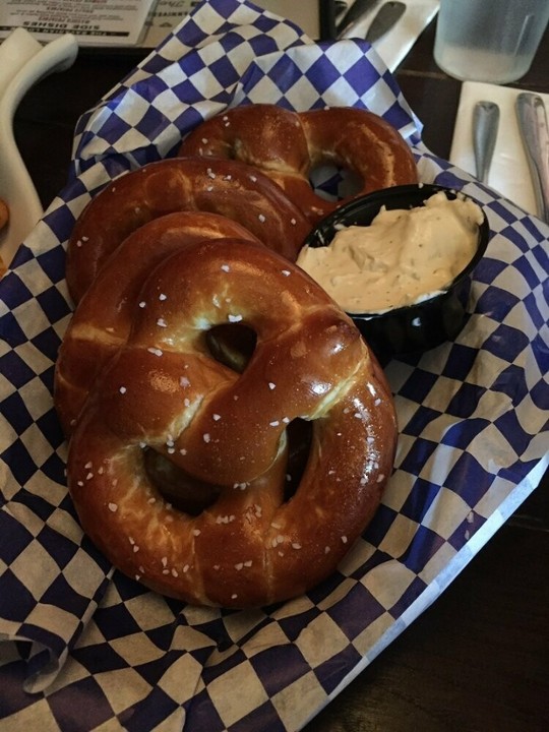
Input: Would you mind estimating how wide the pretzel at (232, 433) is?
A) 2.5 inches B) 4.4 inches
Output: B
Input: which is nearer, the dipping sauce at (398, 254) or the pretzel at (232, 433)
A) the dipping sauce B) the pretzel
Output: B
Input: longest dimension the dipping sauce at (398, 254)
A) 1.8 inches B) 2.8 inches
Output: B
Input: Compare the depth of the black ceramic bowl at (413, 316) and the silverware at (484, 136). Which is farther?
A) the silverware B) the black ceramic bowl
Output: A
